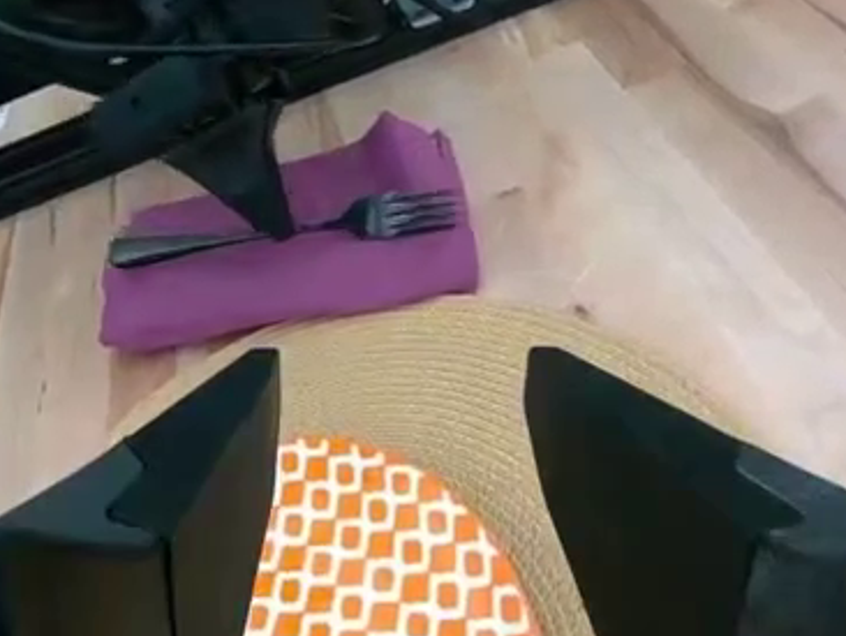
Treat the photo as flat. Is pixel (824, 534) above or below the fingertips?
below
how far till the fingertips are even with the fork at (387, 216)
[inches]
12.3
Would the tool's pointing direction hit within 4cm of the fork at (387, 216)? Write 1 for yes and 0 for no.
0
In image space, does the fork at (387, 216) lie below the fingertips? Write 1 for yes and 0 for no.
0
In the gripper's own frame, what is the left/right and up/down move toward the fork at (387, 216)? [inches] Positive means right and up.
(0.9, -3.1)
